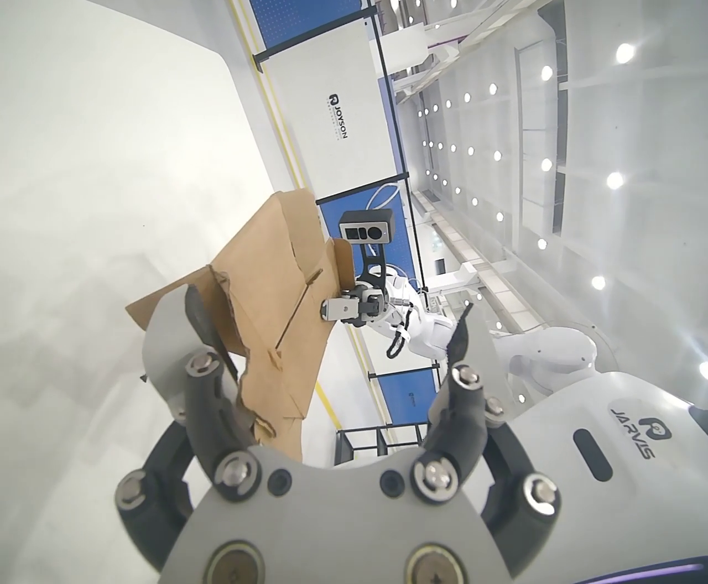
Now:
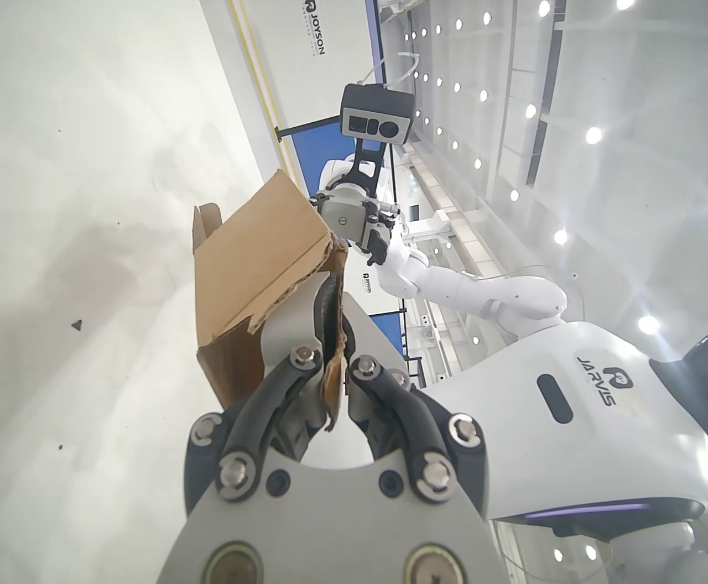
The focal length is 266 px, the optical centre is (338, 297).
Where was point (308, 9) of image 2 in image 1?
[332, 102]
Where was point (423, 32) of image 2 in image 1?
[435, 108]
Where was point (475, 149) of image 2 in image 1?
[496, 204]
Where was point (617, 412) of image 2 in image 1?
[657, 465]
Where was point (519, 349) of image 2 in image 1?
[552, 404]
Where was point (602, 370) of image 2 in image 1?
[637, 422]
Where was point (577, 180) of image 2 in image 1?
[605, 224]
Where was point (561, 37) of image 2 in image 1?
[567, 96]
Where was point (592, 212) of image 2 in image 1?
[627, 254]
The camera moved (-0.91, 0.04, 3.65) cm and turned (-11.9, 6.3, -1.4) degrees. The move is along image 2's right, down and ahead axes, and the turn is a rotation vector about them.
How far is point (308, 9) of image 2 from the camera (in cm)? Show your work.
Match in image 1: (332, 102)
Lens distortion: too large to triangulate
Estimated depth ≈ 202.4 cm
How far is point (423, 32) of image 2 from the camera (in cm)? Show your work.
Match in image 1: (435, 108)
Lens distortion: too large to triangulate
Estimated depth ≈ 526.2 cm
